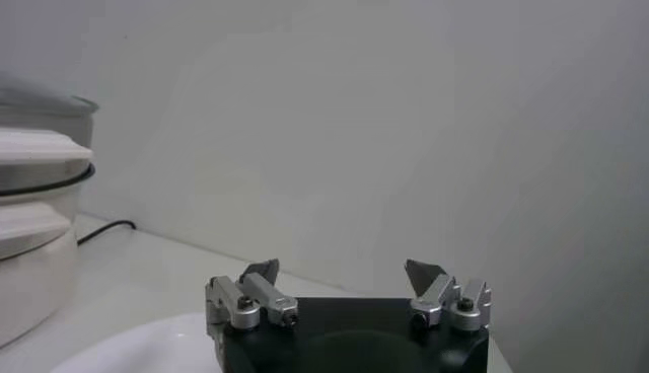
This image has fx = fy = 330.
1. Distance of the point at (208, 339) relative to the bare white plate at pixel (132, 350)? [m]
0.07 meters
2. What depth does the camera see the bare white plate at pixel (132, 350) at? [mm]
297 millimeters
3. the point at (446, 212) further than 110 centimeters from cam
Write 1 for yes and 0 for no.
0
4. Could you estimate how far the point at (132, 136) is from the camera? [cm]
58 centimeters
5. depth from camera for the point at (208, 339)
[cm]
35 centimeters
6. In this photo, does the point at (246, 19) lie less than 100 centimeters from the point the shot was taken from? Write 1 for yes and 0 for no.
1
